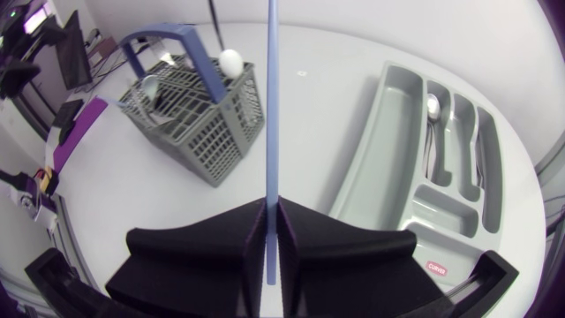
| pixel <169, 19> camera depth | 85.2 centimeters. |
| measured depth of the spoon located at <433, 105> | 28.8 centimeters. |
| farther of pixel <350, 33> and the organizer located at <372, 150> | Pixel <350, 33>. |
